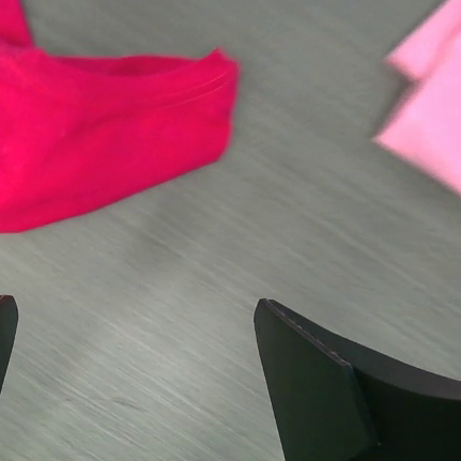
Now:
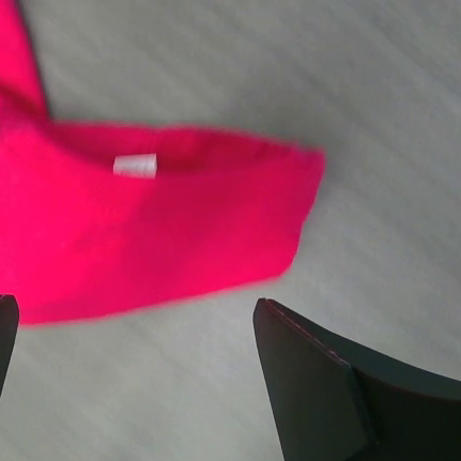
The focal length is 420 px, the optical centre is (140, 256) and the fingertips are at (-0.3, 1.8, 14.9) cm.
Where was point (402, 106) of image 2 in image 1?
[285, 32]
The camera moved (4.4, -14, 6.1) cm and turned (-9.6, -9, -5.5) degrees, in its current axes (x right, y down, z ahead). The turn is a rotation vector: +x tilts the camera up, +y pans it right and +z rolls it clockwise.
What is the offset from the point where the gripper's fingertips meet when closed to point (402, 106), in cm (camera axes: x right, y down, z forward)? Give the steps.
In image 1: (285, 32)
Lens distortion: small
Corrected for the turn = (285, 32) rotated by (9.6, 9, 5.5) degrees = (416, -70)
Shift in y = -70 - 106 = -176 px
Pixels from centre = -70 - 256 = -326 px
Depth = (focal length * move down - pixels from centre * move ahead) / shift = (420 * (-14) - (-326) * 6.1) / (-176) = (-5880 - (-1988.6)) / (-176) = -3891.4 / (-176) = 22.1 cm
Right of the camera: about 14.0 cm
Down from the camera: about -8.0 cm
From the fingertips = (right, down, depth) - fingertips = (14.0, -8.0, 22.1) - (-0.3, 1.8, 14.9) = (14.3, -9.8, 7.2) cm
Between the fingers? no
